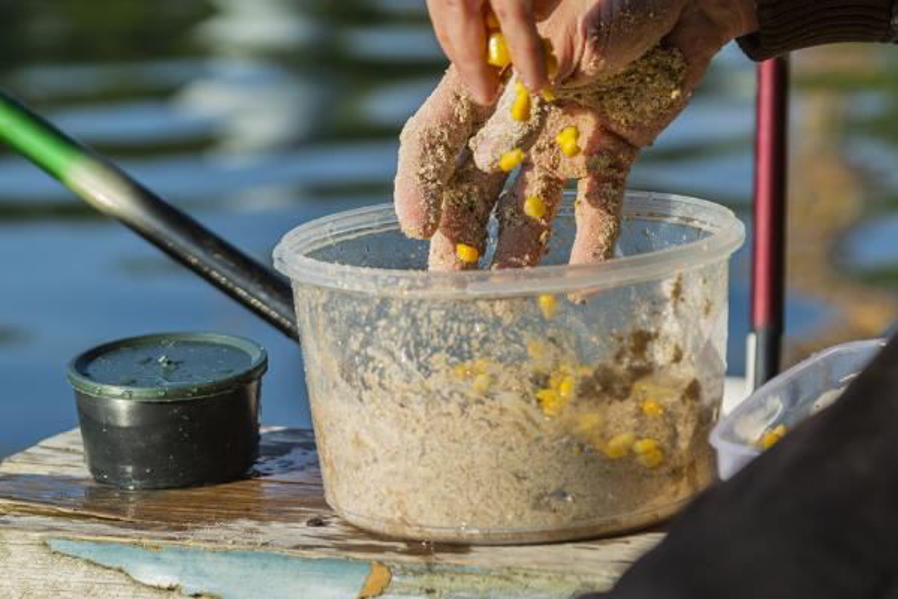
Edge to edge, the small black container at x=169, y=409 spans 74 millimeters.
The maximum extent of the plastic tub rim at x=508, y=277 is roughly 175 millimeters.
The segment joining the plastic tub rim at x=508, y=277 and the small black container at x=169, y=409 has a length of 174 millimeters.
